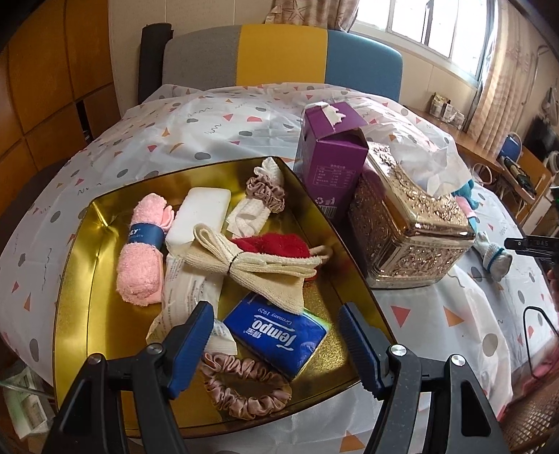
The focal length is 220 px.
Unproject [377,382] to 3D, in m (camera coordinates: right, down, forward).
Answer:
(0.035, 0.053, 0.057)

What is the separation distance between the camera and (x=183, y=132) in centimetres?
42.8

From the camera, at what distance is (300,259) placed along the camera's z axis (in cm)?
16.6

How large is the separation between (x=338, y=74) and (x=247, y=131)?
64.0 cm

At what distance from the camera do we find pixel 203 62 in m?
0.760

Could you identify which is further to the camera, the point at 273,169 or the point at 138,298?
the point at 273,169

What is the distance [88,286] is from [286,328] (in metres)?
0.233

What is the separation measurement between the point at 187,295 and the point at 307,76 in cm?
98.1

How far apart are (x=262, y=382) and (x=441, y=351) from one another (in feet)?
0.647

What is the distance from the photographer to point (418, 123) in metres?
0.679

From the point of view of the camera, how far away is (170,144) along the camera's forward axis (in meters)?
0.417

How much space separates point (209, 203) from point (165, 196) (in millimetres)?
77

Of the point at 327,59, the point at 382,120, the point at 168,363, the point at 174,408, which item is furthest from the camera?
the point at 327,59

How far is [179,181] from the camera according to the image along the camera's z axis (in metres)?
0.274

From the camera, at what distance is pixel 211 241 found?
0.515 ft

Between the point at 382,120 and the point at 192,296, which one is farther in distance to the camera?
the point at 382,120

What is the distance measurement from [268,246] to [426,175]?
0.177 metres

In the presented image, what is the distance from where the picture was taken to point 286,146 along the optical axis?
438 mm

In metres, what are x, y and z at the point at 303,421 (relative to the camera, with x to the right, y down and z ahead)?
(0.021, 0.155, 0.127)

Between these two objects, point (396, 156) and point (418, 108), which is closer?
point (396, 156)

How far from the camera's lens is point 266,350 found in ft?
0.482

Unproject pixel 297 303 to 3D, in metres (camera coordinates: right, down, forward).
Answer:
(0.015, 0.060, 0.168)

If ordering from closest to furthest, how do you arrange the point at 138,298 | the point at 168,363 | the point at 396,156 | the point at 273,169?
the point at 168,363
the point at 138,298
the point at 396,156
the point at 273,169
